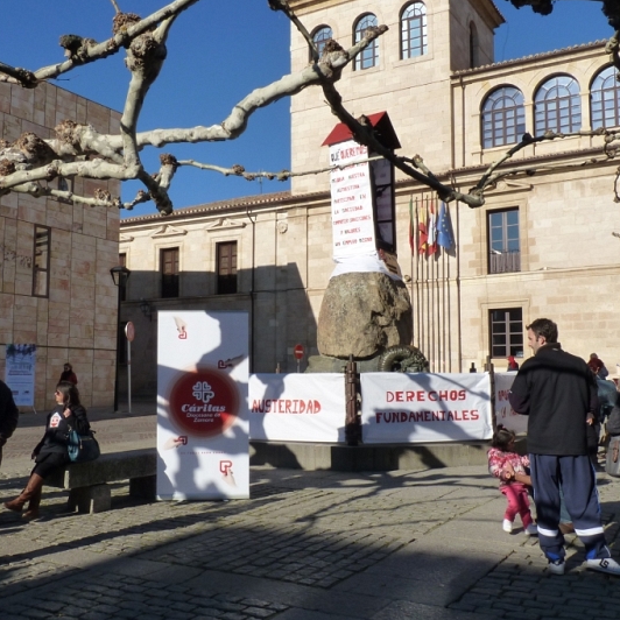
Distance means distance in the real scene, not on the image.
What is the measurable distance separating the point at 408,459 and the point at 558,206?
20.2 m

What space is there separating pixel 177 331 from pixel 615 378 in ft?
68.3

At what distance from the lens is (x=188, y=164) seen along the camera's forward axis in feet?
22.5

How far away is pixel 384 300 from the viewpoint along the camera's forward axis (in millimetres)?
13942

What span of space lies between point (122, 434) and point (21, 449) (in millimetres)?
3095

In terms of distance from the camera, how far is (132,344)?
127 ft

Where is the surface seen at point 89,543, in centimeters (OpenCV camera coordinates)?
(-185, 196, 588)

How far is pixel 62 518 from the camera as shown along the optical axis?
23.0 ft

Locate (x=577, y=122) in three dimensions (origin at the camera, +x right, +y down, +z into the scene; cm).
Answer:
(1071, -749, 2851)

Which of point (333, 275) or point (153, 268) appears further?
point (153, 268)

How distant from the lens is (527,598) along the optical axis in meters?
4.42

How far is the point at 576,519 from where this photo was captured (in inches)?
198

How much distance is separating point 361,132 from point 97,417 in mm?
17552

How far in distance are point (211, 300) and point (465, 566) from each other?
32.5 metres

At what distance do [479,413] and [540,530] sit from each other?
6473 millimetres

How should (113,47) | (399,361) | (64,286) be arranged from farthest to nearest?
(64,286)
(399,361)
(113,47)

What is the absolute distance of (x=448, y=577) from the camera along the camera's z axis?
15.9 ft

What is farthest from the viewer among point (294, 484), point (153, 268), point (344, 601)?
point (153, 268)

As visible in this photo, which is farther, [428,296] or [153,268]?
[153,268]

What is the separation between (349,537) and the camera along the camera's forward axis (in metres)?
6.03

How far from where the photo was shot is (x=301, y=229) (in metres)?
33.6

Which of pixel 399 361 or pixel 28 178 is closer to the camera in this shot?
pixel 28 178

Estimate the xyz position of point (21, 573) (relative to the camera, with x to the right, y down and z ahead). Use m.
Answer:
(-2.06, 1.89, 5.02)
